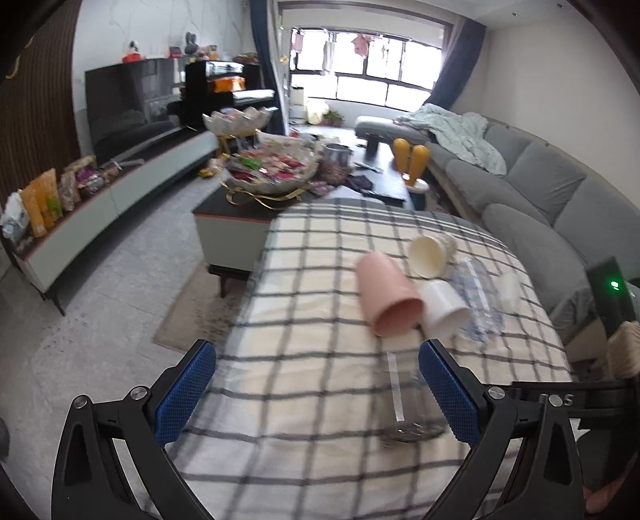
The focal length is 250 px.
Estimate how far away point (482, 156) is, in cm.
155.7
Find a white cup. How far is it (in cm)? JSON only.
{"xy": [447, 313], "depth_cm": 26.4}
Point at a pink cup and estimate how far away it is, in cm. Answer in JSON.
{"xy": [383, 293], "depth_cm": 27.9}
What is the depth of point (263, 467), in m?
0.177
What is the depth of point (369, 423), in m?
0.222
